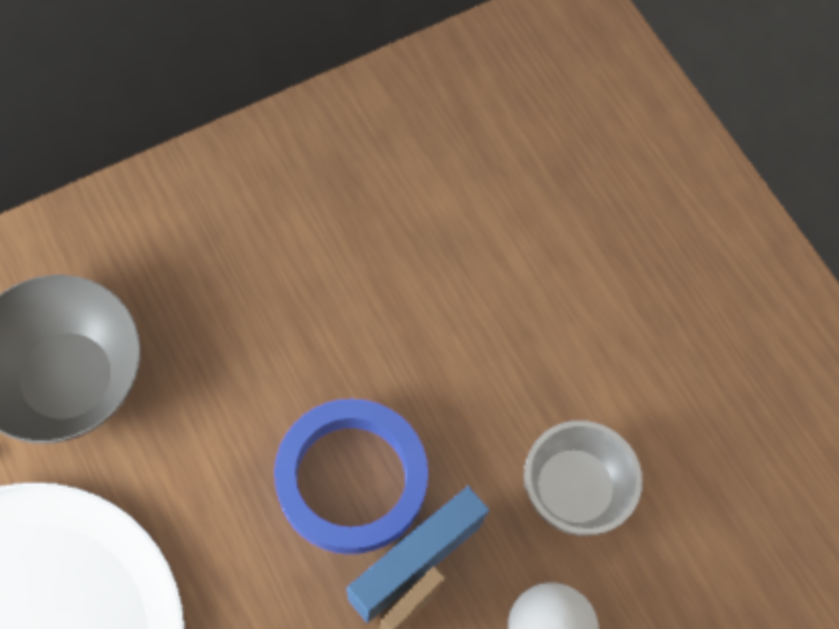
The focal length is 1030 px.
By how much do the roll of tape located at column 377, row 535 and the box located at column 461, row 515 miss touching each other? 1cm
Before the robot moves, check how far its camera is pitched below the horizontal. 67 deg
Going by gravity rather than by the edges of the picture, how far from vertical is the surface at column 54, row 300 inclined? 36 deg
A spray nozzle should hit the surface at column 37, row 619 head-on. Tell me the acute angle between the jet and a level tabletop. 90 deg
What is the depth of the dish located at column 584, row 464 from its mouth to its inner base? 3cm
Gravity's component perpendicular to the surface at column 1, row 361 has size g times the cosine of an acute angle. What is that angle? 44 deg
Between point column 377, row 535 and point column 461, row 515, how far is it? 6cm
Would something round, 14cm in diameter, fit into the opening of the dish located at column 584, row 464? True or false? False
